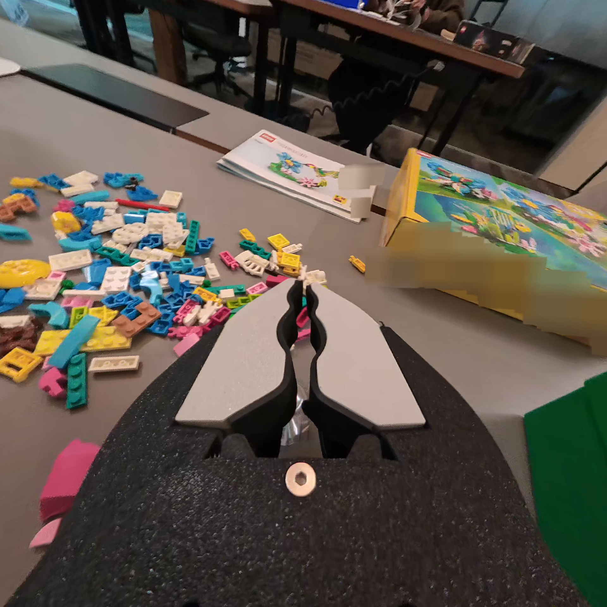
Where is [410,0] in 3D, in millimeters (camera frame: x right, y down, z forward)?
(515, -1464, 1230)

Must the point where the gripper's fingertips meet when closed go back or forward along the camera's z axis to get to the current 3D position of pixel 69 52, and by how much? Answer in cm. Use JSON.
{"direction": "forward", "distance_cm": 32.0}

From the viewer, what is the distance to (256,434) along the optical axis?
0.069 meters

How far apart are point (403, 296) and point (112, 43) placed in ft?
8.723

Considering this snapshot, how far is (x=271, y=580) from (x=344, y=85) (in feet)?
5.667

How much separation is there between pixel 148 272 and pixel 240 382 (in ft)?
0.537

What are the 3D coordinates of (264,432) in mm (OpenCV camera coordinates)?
(-11, 36, 71)

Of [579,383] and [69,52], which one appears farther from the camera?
[69,52]

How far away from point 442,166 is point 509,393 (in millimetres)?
265

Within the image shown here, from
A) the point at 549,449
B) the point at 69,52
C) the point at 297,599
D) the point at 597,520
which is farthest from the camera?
the point at 69,52

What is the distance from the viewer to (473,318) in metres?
0.248

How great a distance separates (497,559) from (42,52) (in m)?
0.775

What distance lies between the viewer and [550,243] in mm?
241

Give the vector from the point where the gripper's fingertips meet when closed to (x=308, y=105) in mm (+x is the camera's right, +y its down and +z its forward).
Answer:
(60, -2293, 2818)

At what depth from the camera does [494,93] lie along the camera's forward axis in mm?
2706

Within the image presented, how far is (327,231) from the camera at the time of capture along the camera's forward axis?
288mm

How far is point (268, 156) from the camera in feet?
1.158

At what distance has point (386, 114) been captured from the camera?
1631 millimetres

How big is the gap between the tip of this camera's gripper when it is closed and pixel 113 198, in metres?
0.233

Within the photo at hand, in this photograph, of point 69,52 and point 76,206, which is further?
point 69,52

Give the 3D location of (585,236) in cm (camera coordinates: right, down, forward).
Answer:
(29.3, -6.9, 26.5)

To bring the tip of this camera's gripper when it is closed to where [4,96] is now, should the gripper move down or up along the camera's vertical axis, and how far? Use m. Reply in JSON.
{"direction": "up", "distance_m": 0.251}

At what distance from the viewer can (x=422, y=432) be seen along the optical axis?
6.2 centimetres

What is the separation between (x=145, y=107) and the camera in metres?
0.387

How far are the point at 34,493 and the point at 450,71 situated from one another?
5.446 ft

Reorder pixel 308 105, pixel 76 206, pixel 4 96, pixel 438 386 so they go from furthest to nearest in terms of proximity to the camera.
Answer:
pixel 308 105 > pixel 4 96 > pixel 76 206 > pixel 438 386

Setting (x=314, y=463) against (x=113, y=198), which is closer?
(x=314, y=463)
